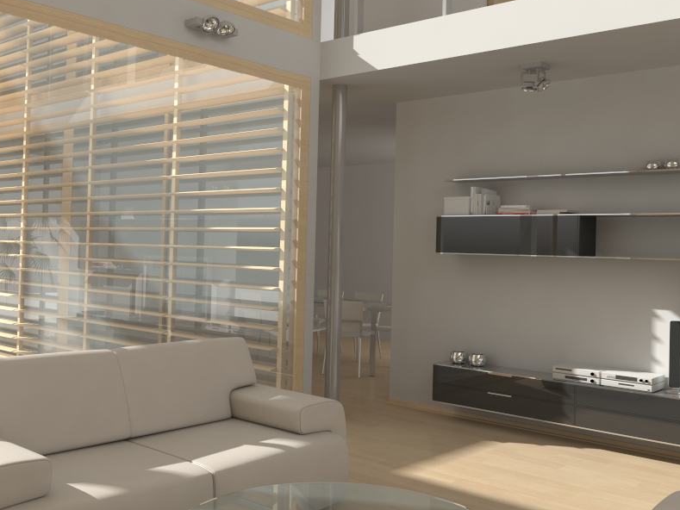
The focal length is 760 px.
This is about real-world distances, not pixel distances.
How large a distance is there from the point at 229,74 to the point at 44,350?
2252 mm

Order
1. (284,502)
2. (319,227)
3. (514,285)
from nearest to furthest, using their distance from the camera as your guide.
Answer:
(284,502)
(514,285)
(319,227)

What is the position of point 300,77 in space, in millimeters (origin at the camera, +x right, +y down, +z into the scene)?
(-305, -1371, 5846)

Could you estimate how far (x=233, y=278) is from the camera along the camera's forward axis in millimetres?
5384

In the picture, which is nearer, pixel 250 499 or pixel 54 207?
pixel 250 499

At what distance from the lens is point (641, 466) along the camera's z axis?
508cm

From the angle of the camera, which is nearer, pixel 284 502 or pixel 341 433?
pixel 284 502

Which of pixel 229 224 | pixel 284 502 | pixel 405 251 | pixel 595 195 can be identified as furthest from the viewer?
pixel 405 251

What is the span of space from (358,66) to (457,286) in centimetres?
201

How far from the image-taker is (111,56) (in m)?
4.57

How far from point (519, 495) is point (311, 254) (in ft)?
8.01

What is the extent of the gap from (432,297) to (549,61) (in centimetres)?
225

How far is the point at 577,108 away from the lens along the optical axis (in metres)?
5.80

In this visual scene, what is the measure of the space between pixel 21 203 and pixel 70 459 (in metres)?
1.58

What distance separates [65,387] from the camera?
3.46m

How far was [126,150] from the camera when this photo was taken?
4.68 m

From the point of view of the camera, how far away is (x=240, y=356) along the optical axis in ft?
14.1

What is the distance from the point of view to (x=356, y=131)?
28.2 feet

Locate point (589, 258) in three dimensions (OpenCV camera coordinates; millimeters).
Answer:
(1847, 27, 5733)

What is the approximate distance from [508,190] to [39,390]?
4.03 m

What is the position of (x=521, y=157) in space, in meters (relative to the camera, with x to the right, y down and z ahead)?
(1.44, -0.78, 6.09)

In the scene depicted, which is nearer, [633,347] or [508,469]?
[508,469]

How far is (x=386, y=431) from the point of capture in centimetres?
582
